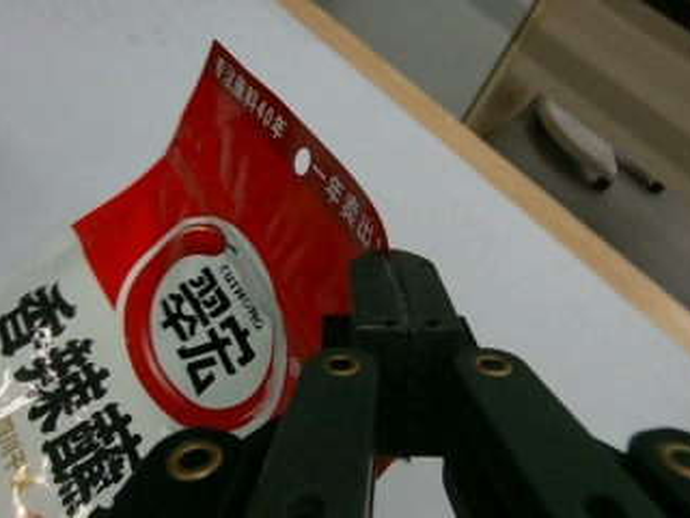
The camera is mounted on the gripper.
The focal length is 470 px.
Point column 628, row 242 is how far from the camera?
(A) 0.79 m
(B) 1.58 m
(B)
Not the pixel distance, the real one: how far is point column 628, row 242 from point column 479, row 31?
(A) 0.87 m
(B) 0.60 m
(A)
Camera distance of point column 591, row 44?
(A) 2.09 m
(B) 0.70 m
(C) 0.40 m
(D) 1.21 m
(D)
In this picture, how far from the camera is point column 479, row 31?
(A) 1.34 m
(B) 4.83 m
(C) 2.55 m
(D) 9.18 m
(A)
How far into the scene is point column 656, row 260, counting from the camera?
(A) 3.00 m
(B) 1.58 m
(B)
